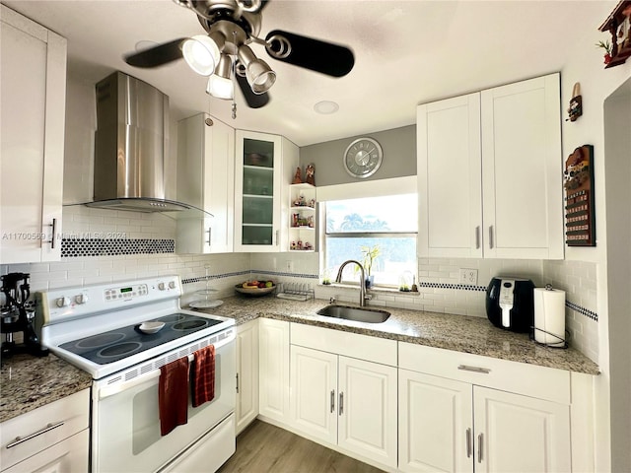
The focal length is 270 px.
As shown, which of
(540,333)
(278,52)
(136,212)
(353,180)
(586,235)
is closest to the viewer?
(278,52)

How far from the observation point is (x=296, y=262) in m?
2.74

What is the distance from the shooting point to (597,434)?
1.18m

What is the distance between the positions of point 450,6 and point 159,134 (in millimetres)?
1724

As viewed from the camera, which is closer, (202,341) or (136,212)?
(202,341)

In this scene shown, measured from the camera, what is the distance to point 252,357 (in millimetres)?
2080

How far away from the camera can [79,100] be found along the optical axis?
1635 mm

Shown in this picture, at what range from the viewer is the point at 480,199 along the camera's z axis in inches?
66.7

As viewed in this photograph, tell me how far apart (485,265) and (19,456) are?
8.47 feet

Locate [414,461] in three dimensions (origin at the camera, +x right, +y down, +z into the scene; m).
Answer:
(0.60, 1.35, 1.59)

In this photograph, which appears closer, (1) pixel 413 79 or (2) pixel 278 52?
(2) pixel 278 52

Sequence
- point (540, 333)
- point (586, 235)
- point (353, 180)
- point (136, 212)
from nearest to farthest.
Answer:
1. point (586, 235)
2. point (540, 333)
3. point (136, 212)
4. point (353, 180)

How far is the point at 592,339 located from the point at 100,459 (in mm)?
2275

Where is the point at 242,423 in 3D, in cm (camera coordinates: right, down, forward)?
(-55, 139, 197)

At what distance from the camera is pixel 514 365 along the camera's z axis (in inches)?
53.6

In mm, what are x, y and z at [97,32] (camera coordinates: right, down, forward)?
(-1024, -960, 1244)

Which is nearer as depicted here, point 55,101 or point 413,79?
point 55,101

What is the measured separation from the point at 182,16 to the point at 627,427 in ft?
8.32

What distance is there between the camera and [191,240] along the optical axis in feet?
6.98

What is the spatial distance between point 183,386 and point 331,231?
5.80ft

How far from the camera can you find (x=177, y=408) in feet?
4.62

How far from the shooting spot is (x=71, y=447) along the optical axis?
3.55 ft

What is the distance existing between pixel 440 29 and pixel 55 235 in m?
2.02
